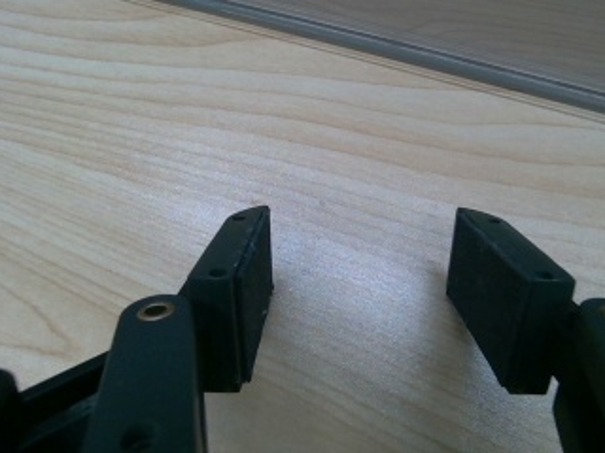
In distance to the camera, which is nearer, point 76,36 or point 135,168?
point 135,168

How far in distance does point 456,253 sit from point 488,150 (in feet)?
0.19

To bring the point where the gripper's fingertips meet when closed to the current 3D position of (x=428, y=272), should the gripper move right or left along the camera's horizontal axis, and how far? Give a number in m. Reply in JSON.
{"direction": "right", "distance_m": 0.018}

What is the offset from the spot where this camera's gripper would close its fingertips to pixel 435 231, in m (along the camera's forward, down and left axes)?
(0.005, -0.005, -0.023)

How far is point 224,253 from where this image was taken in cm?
7.7

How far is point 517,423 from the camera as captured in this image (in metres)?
0.09

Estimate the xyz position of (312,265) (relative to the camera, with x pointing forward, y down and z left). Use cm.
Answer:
(11.3, 1.1, -0.3)

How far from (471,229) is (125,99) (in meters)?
0.13

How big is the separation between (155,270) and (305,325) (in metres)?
0.04

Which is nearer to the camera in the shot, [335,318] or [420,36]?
[335,318]

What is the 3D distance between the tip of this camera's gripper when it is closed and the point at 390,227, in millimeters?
13

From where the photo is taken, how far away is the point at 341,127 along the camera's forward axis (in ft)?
0.45

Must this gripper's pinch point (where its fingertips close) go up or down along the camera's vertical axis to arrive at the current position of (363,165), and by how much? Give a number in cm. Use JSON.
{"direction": "up", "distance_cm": 2.6}

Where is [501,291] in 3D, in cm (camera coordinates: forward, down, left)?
(7.2, 1.2, -3.6)

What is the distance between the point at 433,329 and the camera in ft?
0.34

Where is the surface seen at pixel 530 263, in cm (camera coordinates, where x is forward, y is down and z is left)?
(6.9, 0.6, -4.0)

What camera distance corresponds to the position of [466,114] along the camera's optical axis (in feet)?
0.46

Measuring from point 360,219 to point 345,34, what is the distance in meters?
0.08

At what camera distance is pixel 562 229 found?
0.12 metres

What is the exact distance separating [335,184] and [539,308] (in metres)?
0.07

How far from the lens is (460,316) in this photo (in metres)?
0.10

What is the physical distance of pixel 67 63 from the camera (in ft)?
0.53

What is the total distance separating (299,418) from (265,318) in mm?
24

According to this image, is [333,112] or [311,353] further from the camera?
[333,112]

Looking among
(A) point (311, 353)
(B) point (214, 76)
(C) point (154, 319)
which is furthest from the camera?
(B) point (214, 76)

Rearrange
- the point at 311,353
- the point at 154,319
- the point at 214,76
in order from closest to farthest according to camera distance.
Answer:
the point at 154,319 < the point at 311,353 < the point at 214,76

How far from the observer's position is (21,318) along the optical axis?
111 millimetres
